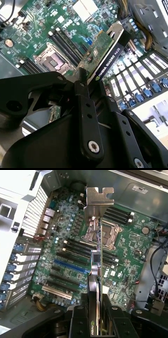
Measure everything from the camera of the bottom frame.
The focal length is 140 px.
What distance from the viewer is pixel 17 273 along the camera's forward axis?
11.16 inches

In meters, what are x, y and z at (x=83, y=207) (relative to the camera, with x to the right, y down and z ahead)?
(-0.001, -0.130, 0.383)

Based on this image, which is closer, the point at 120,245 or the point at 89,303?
the point at 89,303

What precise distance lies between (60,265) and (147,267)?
25.4 cm

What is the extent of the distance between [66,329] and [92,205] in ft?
0.378

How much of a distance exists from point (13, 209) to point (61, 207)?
0.131 metres

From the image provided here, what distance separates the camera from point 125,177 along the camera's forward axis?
24.5cm

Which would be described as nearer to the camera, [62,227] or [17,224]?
[17,224]

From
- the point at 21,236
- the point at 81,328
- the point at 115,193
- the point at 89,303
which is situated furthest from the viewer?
the point at 115,193

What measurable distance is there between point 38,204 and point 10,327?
25.4 cm

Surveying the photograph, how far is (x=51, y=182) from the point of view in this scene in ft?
0.985

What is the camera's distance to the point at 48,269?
1.273 ft

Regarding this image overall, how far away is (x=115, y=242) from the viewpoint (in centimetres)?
38.9

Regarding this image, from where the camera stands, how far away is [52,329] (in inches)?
3.91

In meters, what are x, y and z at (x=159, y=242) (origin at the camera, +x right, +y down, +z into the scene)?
(0.206, -0.032, 0.376)

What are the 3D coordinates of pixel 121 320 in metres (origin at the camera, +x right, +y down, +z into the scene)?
(0.025, 0.044, 0.091)

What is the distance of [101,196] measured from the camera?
140mm

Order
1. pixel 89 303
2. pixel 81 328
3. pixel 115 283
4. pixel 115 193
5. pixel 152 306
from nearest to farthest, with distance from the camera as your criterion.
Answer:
1. pixel 81 328
2. pixel 89 303
3. pixel 152 306
4. pixel 115 193
5. pixel 115 283

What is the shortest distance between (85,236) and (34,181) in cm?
18.3

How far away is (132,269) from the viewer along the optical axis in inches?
15.40

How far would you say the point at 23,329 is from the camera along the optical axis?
83 millimetres

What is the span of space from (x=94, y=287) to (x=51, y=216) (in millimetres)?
266

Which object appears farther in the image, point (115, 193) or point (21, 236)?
point (115, 193)
